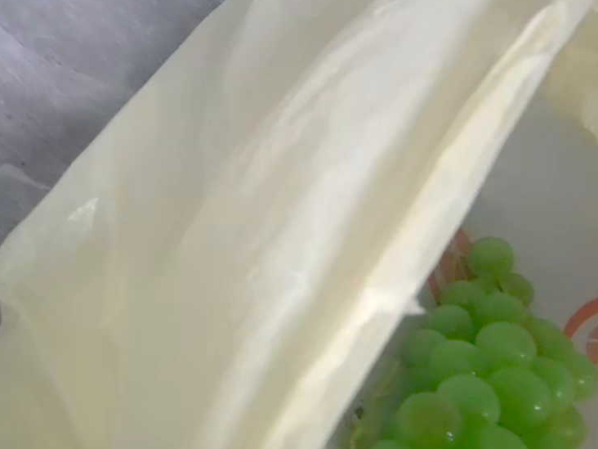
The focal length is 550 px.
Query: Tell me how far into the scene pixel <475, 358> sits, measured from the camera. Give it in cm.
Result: Approx. 21.7 cm.
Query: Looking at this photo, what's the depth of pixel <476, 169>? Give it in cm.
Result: Approx. 8.3 cm.
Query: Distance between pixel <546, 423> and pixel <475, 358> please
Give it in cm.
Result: Approx. 2.6 cm.
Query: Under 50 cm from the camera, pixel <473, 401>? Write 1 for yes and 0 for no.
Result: 1
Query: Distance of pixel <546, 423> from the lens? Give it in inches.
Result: Approx. 8.3 in.
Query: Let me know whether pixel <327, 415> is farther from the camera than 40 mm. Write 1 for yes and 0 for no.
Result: 1
